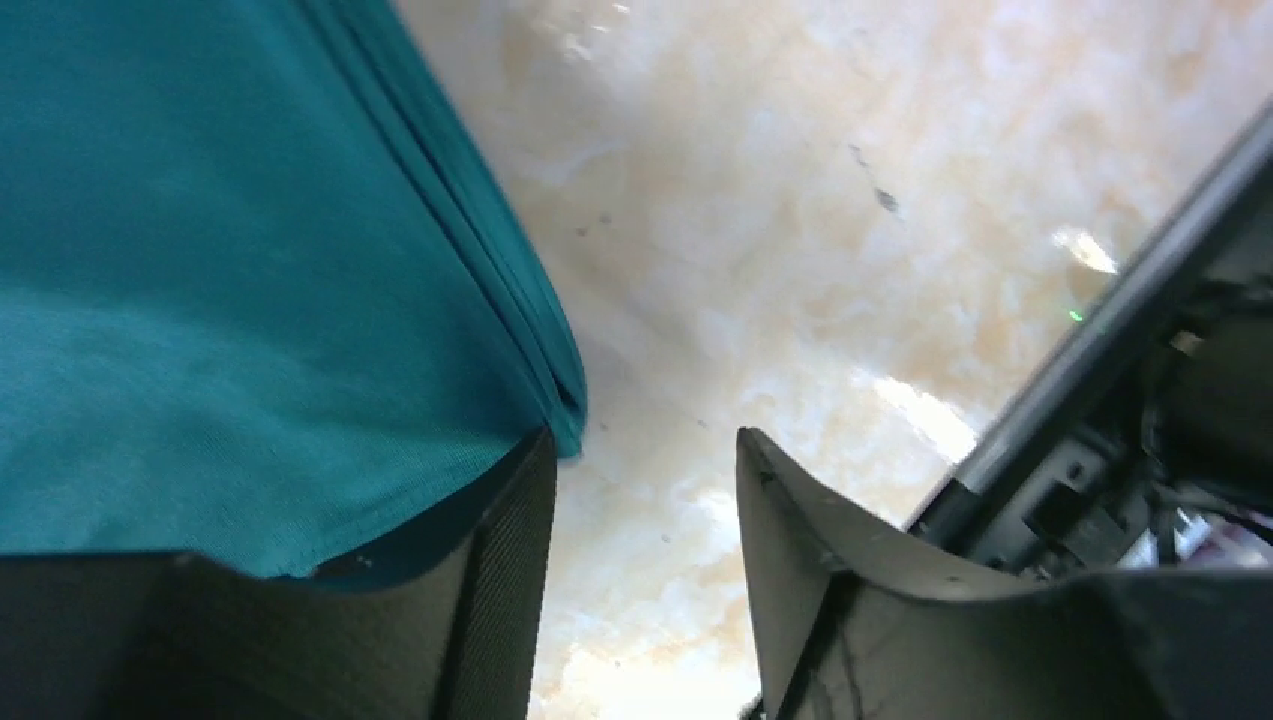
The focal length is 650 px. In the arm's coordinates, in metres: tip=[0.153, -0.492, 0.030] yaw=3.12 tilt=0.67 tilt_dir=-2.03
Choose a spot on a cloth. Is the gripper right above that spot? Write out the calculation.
Cloth: pixel (288, 351)
Spot straight below the gripper: (628, 422)
Offset right in the picture ≈ -0.073 m
Offset up in the picture ≈ 0.025 m
Picture right, in the arm's axes = (cos(yaw), sin(yaw)) = (cos(3.12), sin(3.12)) = (-1.000, 0.022)
Picture up, in the arm's axes = (-sin(yaw), cos(yaw)) = (-0.022, -1.000)
Move = offset right × picture right + offset up × picture up = -0.073 × (-1.000, 0.022) + 0.025 × (-0.022, -1.000) = (0.072, -0.027) m
Goal = tip + move = (0.153, -0.492) + (0.072, -0.027) = (0.225, -0.519) m
Length of the move = √(0.072² + (-0.027)²) = 0.077 m
Lined up (within 0.02 m)? 0.077 ≥ 0.02, so no
